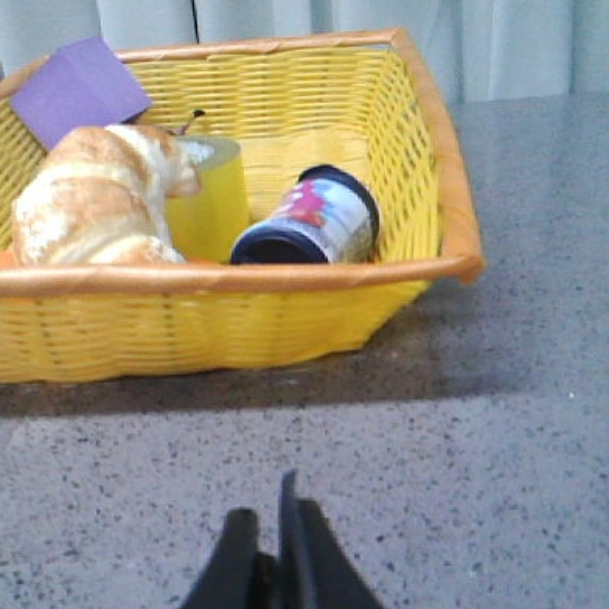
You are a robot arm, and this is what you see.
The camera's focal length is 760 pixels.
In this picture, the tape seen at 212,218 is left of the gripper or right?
Left

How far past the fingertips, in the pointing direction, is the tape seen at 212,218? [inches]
11.2 in

